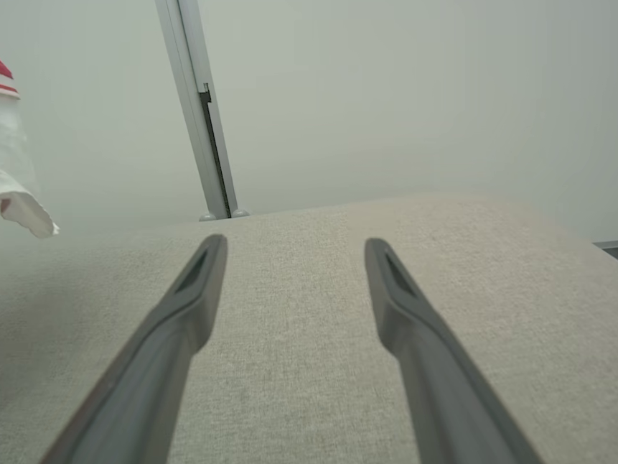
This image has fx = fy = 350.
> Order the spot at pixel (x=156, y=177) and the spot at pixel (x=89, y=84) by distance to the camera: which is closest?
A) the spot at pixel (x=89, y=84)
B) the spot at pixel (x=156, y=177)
A
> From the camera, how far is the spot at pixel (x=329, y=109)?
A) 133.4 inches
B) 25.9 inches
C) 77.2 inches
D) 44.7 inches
B
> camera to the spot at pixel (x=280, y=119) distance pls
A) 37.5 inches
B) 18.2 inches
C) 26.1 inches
C
